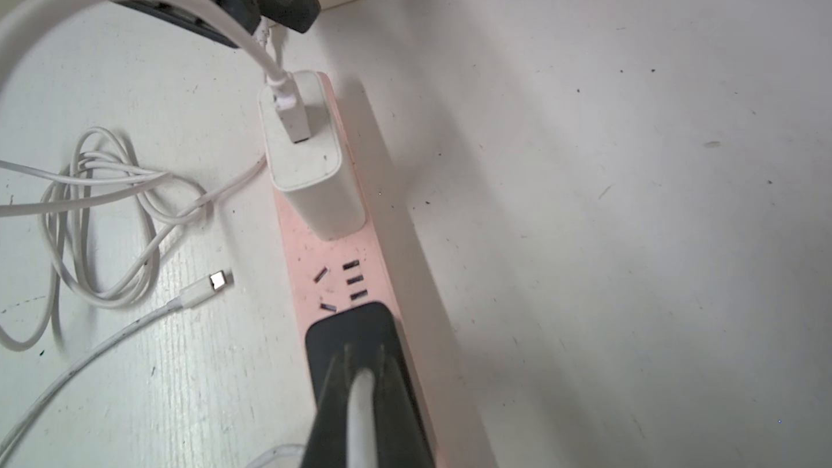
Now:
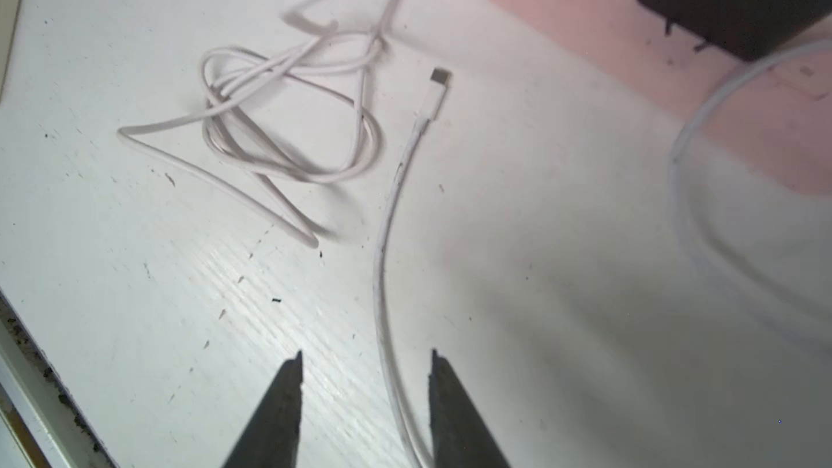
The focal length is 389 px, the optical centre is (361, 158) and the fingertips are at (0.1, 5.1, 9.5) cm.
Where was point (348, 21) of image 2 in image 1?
[204, 175]
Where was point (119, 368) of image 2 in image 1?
out of view
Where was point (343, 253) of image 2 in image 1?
[56, 364]
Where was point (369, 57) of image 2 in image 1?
[188, 218]
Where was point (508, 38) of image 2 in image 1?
[279, 283]
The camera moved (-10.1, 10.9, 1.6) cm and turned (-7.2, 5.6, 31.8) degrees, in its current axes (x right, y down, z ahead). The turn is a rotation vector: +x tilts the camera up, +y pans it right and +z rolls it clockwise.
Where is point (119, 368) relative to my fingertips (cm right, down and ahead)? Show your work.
Match in image 1: out of view, so can't triangulate
Estimated depth ~ 20.8 cm
Right of the camera ~ -13.0 cm
Down from the camera ~ 10.5 cm
Offset = (right, down, depth) - fingertips = (-13.0, 10.5, 20.8) - (0.1, 5.1, 9.5) = (-13.1, 5.4, 11.3) cm
Is that point where the fingertips would close? no
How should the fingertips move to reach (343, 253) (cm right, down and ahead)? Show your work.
Match in image 1: (56, 364)
Lens distortion: small
With the camera's turn undone = (56, 364) rotated by (7.2, -5.6, -31.8) degrees = (164, 452)
Parallax in y = 452 - 253 = 199 px
Pixels from centre = 452 - 158 = 294 px
Depth = (focal length * move down - pixels from centre * move ahead) / parallax = (389 * 10.9 - 294 * 1.6) / 199 = (4240.1 - 470.4) / 199 = 3769.7 / 199 = 18.9 cm
Right of the camera ~ -0.9 cm
Down from the camera ~ 4.3 cm
Offset = (right, down, depth) - fingertips = (-0.9, 4.3, 18.9) - (0.1, 5.1, 9.5) = (-1.0, -0.8, 9.4) cm
Is that point where the fingertips would close? no
